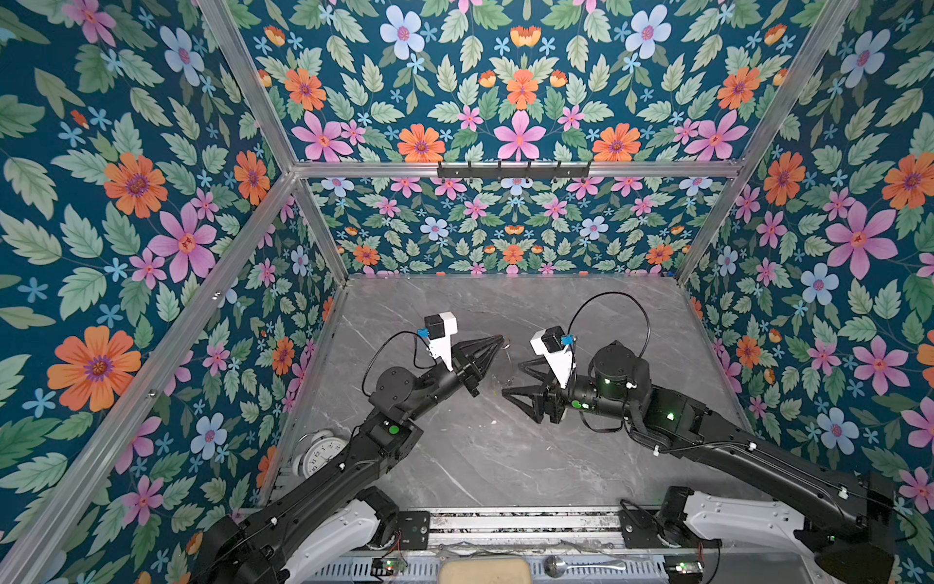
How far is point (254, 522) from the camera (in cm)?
42.7
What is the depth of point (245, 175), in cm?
80.7
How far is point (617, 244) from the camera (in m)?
1.17
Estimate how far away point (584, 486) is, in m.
0.82
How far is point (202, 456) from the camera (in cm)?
69.6
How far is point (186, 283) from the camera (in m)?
0.66
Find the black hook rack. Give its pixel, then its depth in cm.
(530, 172), 94.0 cm
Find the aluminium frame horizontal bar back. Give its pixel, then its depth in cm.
(301, 171), 94.5 cm
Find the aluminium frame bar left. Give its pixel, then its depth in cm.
(175, 351), 59.3 cm
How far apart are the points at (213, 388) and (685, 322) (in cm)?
124.5
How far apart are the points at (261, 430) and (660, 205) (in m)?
1.24
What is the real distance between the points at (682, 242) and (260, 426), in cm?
131.8
